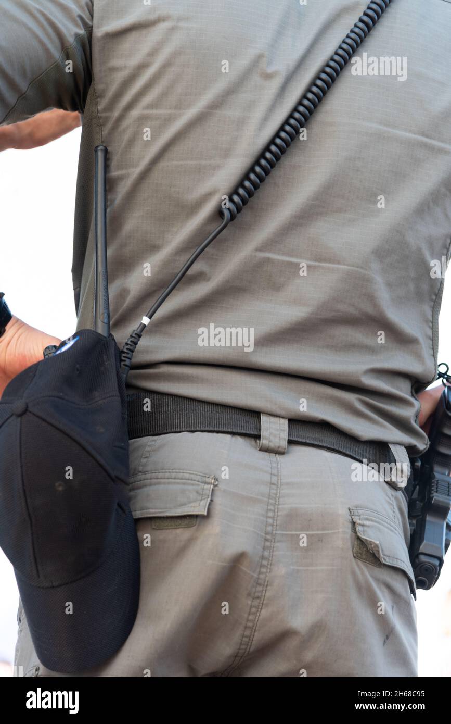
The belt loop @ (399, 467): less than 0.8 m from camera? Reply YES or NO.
NO

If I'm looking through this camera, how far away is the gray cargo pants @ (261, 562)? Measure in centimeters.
104.9 cm

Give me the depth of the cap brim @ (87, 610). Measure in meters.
1.018 m

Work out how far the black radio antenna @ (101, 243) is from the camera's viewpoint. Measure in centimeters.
112.7 cm

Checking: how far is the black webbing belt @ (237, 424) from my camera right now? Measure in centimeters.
110.4 cm

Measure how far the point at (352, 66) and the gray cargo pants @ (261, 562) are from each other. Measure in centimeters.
52.3 cm

